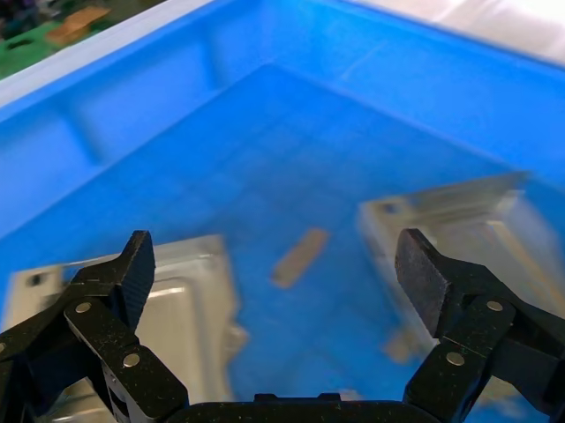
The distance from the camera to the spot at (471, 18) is 410 mm.
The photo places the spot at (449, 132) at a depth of 326 mm.
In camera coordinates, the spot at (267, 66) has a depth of 401 mm.
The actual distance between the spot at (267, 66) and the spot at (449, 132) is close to 190 mm.
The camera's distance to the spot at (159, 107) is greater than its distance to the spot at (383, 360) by 114 mm.
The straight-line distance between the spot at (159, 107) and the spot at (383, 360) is 260 mm.
